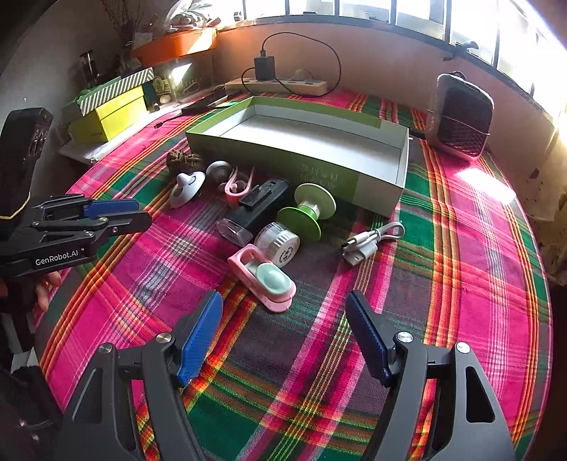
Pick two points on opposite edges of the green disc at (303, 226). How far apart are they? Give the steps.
Actual span ≈ 3.3 cm
Endpoints: (282, 208), (318, 239)
Span in pixels = √((318 - 282)² + (239 - 208)²) = 48 px
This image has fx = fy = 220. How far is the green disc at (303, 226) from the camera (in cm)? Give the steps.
Distance = focal length · actual span / span in pixels = 220 · 3.3 / 48 = 15.1 cm
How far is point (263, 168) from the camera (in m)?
0.209
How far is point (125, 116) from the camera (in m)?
0.377
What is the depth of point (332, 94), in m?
0.424
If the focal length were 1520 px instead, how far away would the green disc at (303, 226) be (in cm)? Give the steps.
Distance = focal length · actual span / span in pixels = 1520 · 3.3 / 48 = 104.5 cm
